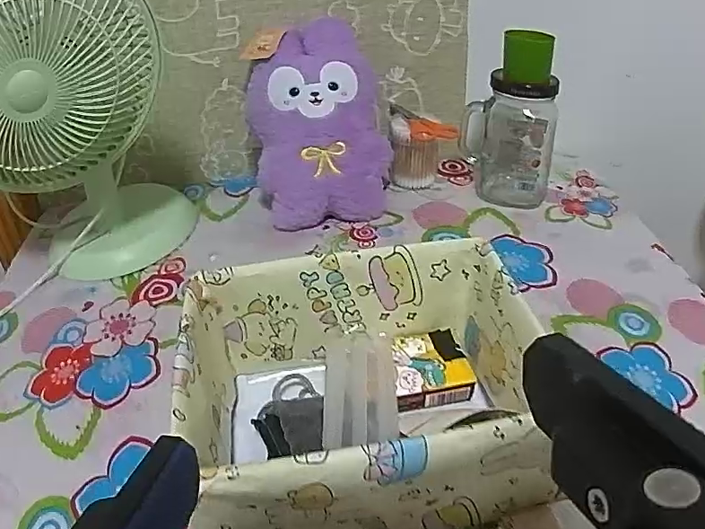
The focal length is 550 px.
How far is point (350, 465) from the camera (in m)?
0.227
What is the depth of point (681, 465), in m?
0.063
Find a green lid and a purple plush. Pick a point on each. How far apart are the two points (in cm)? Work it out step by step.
Green lid: pixel (527, 48), depth: about 49.4 cm
Purple plush: pixel (313, 96), depth: about 52.1 cm
Offset in the image plane: about 21.6 cm
Depth offset = 52.1 - 49.4 = 2.7 cm
Distance = sqrt(offset in the image plane^2 + depth offset^2) = sqrt(21.6^2 + 2.7^2) = 21.8 cm
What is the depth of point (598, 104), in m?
0.679
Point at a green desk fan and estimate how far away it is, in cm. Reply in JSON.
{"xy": [39, 56], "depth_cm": 32.2}
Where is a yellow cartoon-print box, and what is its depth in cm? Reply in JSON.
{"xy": [248, 319], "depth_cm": 35.2}
